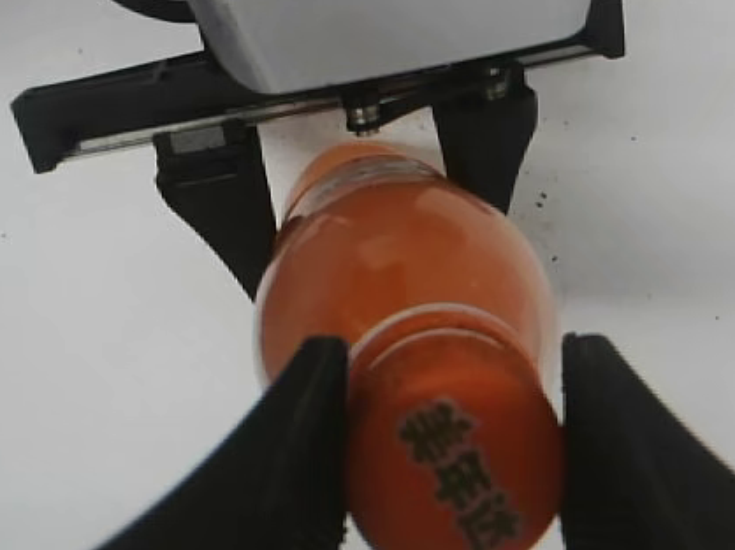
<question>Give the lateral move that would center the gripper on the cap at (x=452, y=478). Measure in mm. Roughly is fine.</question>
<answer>left 1 millimeter</answer>
